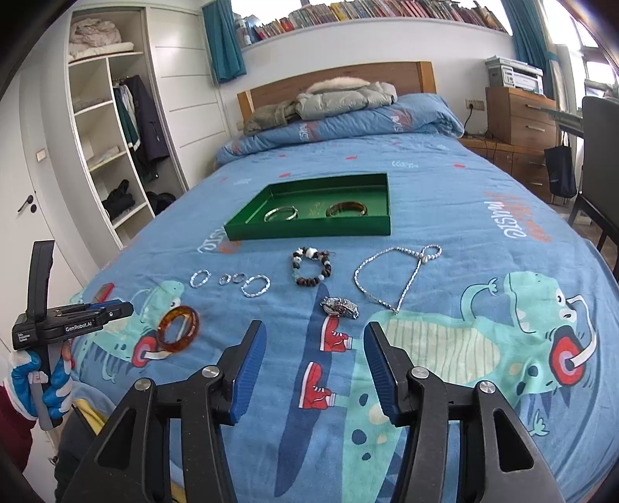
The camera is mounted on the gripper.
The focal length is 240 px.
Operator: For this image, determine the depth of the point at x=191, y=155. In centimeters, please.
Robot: around 146.9 cm
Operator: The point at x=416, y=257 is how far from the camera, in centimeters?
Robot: around 29.9 cm
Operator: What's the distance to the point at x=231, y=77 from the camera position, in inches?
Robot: around 56.6 in
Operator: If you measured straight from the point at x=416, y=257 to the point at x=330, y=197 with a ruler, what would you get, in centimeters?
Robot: around 27.6 cm
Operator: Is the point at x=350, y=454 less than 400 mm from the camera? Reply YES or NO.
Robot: YES
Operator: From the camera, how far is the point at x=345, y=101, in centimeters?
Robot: around 112.4 cm
